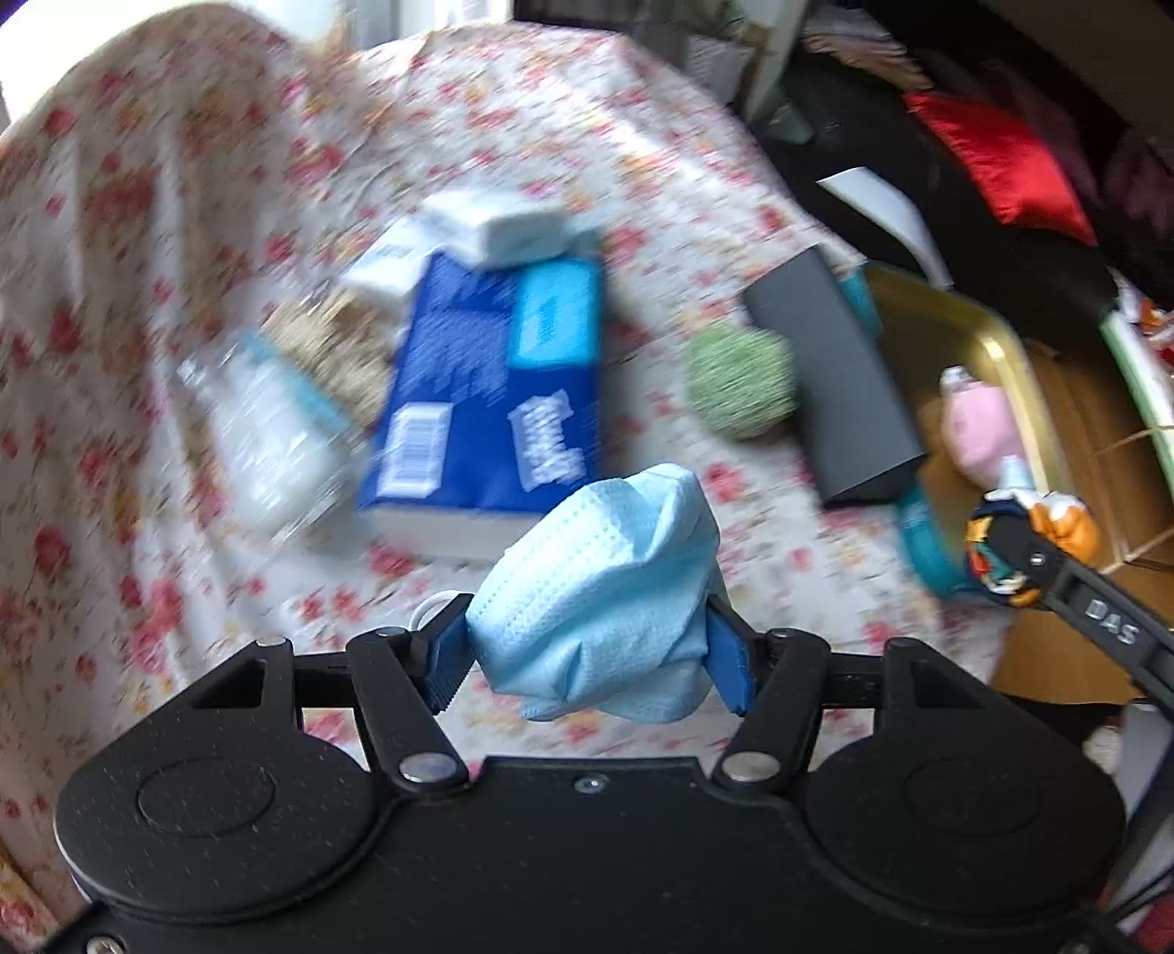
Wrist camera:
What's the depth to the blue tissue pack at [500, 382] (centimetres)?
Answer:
22.1 centimetres
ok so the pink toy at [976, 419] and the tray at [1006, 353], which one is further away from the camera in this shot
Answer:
the tray
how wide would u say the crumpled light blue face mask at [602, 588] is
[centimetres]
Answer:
6.3 centimetres
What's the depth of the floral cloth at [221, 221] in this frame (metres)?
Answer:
0.269 metres
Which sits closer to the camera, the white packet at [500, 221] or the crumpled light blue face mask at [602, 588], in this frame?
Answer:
the crumpled light blue face mask
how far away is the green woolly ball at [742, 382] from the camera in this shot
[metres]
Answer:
0.260 metres
